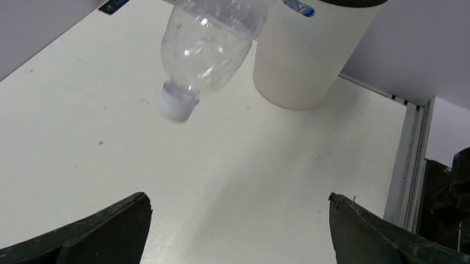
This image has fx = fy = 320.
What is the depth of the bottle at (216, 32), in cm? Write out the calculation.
Real size ≈ 6.2 cm
Endpoints: (174, 6), (248, 52)
Apparent size = sqrt((248 - 174)^2 + (52 - 6)^2) = 87 px
Depth = focal length * real size / apparent size = 320 * 6.2 / 87 = 22.8 cm
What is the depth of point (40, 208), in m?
0.457
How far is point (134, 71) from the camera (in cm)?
61.5
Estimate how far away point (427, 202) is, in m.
0.558
